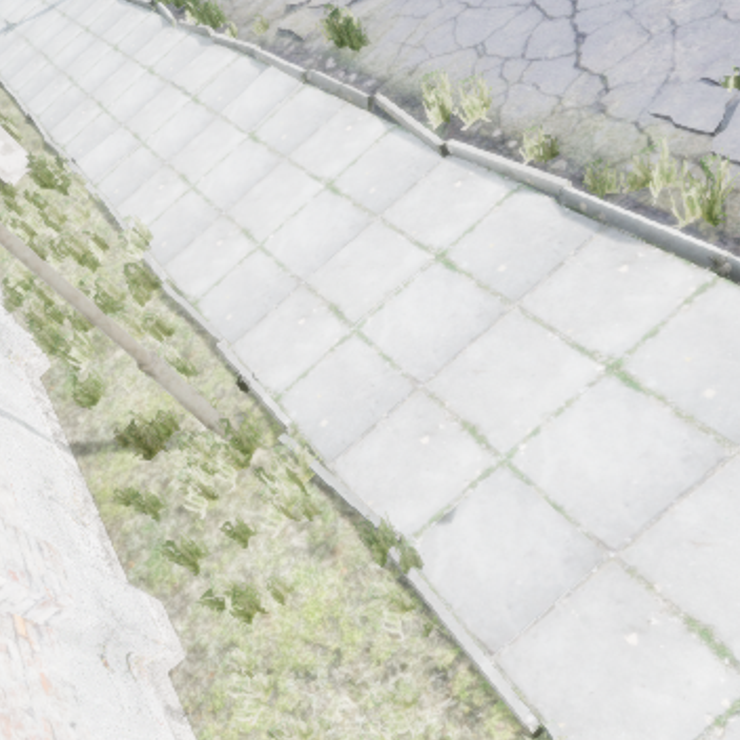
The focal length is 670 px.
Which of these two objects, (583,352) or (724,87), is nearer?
(583,352)

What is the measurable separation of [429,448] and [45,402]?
4.68m

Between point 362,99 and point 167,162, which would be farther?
point 167,162

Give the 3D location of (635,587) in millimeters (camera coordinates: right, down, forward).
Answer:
(1577, 1326, 4121)

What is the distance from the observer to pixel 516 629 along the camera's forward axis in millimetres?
4185

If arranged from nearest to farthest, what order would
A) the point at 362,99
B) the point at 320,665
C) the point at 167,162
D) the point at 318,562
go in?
the point at 320,665, the point at 318,562, the point at 362,99, the point at 167,162

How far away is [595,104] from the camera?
6747 millimetres

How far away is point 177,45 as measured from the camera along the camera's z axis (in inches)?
463

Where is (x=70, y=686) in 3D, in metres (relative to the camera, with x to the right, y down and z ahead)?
(-1.80, 1.90, 3.68)

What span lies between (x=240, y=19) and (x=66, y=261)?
4964 mm

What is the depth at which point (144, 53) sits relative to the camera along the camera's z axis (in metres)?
12.2

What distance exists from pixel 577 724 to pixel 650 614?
767mm

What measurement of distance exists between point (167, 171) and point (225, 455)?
5417 millimetres

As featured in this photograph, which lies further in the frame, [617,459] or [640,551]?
[617,459]

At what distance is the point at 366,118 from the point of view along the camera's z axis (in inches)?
321

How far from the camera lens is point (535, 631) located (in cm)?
416

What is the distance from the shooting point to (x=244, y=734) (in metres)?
4.40

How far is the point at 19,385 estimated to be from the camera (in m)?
7.02

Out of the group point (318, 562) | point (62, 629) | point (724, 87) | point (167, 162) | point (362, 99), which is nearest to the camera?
point (62, 629)

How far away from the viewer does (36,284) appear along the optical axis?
9203 mm

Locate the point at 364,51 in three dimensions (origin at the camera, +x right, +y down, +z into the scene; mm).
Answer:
(-125, -3953, 9032)

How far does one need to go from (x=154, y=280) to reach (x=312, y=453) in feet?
11.4

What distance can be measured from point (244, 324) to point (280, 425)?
1.48m
